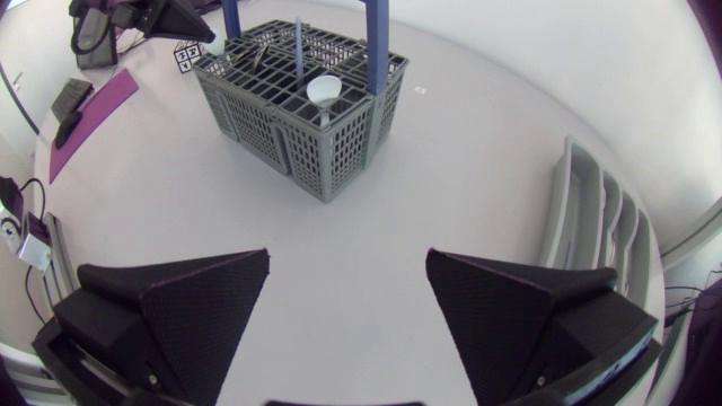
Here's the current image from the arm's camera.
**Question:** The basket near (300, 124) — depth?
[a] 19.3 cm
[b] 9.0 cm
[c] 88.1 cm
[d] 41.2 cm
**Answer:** a

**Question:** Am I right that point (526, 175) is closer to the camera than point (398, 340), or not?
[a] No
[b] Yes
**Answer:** a

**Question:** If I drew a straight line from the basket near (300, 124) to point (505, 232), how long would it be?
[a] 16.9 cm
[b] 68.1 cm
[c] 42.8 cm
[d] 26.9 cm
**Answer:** d

